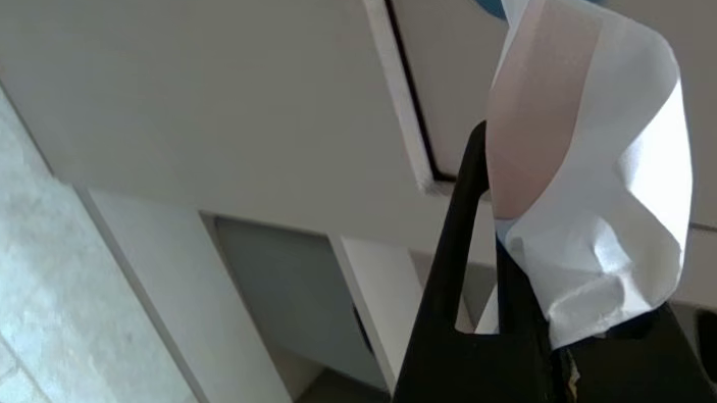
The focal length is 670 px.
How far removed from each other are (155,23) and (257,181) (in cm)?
13.8

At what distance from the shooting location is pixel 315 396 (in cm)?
106.4

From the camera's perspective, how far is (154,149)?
24.30 inches

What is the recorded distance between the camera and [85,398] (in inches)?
35.04

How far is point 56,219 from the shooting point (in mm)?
828

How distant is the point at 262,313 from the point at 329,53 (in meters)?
0.639

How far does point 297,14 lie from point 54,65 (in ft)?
1.123

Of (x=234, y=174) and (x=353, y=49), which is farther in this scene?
(x=234, y=174)

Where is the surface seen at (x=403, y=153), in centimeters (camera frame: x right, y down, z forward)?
(2.9, -3.0, 41.4)

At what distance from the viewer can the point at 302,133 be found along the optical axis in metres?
0.468

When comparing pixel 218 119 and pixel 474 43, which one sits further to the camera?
pixel 218 119

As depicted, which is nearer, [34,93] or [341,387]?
[34,93]

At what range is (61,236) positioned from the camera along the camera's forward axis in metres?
0.837

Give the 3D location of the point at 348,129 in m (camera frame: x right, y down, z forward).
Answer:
(-0.005, -0.047, 0.433)

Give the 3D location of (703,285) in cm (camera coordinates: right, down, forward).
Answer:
(17.9, 4.4, 32.2)

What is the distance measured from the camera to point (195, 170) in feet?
1.942

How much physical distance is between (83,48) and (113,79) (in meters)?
0.037

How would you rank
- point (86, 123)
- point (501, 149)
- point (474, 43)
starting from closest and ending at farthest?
point (501, 149) → point (474, 43) → point (86, 123)

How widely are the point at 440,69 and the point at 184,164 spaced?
303mm

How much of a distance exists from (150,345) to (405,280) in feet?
1.521

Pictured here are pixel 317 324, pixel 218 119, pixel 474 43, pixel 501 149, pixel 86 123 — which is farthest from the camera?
pixel 317 324

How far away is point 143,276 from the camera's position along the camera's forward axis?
2.917ft

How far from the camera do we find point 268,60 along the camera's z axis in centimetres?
44.5
